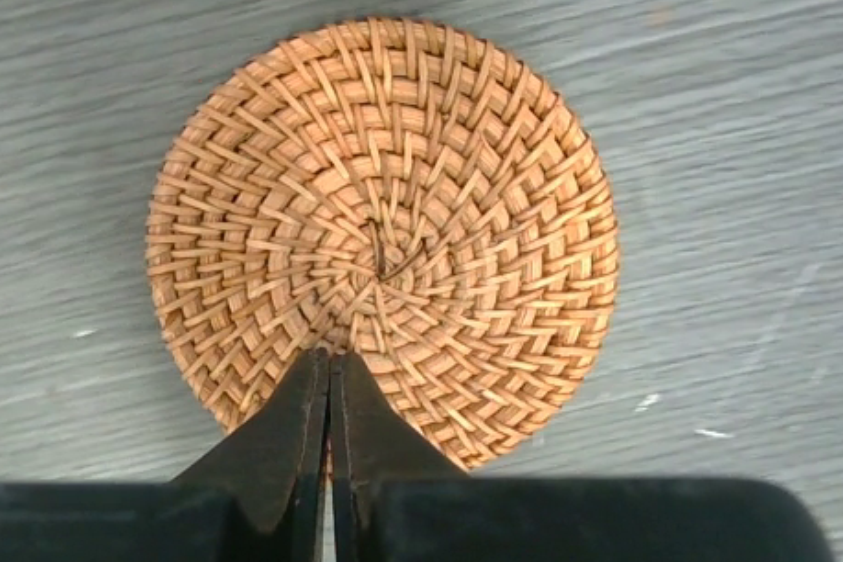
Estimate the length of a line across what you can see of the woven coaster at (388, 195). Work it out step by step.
True size ≈ 9.3 cm
Edges: (153, 198), (617, 272)
Apparent size = sqrt((617 - 153)^2 + (272 - 198)^2) = 470 px
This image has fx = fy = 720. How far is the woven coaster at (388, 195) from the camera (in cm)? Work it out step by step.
Distance from the camera = focal length * true size / apparent size = 720 * 9.3 / 470 = 14.2 cm
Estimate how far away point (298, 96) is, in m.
0.14
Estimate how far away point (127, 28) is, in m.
0.14
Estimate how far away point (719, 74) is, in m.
0.14
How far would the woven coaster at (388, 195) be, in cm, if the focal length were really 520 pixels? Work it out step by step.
Distance from the camera = focal length * true size / apparent size = 520 * 9.3 / 470 = 10.3 cm
